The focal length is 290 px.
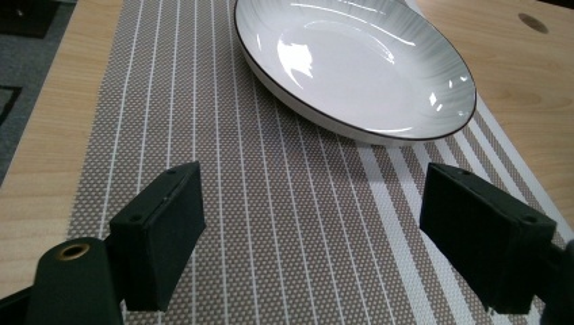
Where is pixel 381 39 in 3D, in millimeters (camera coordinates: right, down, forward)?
(83, -109, 260)

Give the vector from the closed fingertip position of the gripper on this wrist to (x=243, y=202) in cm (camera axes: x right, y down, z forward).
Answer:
(-3.2, 1.3, 3.5)

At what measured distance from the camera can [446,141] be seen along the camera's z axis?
0.719 feet

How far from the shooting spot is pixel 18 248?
0.372 feet

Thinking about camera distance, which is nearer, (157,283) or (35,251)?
(157,283)

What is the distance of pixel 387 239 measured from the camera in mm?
159

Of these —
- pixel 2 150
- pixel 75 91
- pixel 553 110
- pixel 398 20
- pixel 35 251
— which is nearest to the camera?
pixel 35 251

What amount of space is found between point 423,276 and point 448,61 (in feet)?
0.568

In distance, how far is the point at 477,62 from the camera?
12.06 inches

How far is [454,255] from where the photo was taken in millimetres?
77

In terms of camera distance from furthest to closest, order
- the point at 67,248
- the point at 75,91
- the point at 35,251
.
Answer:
the point at 75,91 > the point at 35,251 > the point at 67,248

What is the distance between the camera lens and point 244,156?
6.44 inches

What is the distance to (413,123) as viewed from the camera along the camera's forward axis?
210 millimetres

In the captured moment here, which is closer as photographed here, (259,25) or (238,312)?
(238,312)

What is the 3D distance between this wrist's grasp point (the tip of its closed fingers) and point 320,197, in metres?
0.051

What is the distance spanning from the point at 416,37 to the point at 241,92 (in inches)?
6.57

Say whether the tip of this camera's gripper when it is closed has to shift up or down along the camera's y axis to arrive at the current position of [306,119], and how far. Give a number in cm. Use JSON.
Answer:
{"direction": "up", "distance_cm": 3.5}

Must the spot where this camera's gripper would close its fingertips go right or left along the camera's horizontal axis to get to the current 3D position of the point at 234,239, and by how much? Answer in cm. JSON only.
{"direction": "left", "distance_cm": 3.4}

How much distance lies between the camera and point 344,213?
16.1 centimetres

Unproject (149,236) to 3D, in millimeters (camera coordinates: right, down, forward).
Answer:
(-29, 15, 61)

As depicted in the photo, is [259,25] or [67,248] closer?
[67,248]

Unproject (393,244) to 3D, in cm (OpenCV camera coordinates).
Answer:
(5.7, 4.4, 15.8)

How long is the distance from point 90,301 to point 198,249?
0.084m

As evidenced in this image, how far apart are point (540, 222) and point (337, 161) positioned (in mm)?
123

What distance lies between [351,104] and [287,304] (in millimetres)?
140

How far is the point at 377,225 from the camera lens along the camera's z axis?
162 millimetres
